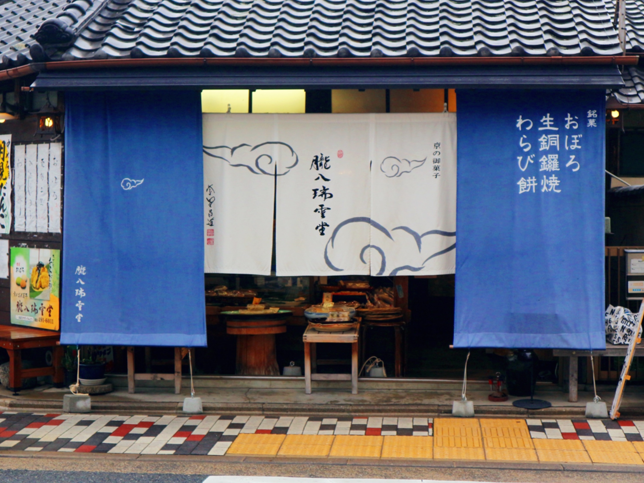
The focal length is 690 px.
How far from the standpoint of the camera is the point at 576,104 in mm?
9129

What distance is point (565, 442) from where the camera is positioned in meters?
8.43

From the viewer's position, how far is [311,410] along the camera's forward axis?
32.0 ft

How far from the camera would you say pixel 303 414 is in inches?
382

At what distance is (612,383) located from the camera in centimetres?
1024

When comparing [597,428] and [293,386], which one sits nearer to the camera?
[597,428]

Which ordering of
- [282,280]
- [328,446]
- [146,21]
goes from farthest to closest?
[282,280] → [146,21] → [328,446]

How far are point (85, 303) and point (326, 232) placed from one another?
3.54 m

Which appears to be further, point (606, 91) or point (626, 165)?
point (626, 165)

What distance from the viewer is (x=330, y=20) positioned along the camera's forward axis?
9862 mm

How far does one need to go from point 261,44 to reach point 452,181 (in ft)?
10.5

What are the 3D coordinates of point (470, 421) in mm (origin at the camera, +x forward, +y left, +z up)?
(9215, -1999, -2429)

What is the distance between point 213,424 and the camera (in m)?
9.34

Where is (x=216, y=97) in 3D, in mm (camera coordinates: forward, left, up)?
(10648, 1611, 2205)

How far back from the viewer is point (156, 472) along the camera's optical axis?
25.3 ft

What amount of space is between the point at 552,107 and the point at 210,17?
5.00 metres

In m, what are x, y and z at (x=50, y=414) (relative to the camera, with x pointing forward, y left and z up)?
(9.83, 3.85, -2.47)

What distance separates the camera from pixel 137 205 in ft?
31.8

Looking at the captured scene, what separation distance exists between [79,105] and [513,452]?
290 inches

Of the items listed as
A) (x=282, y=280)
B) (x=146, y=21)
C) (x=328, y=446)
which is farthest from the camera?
(x=282, y=280)

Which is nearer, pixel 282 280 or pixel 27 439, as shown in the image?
pixel 27 439

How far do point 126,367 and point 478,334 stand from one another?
18.6 feet

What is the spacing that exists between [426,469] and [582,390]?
3539mm
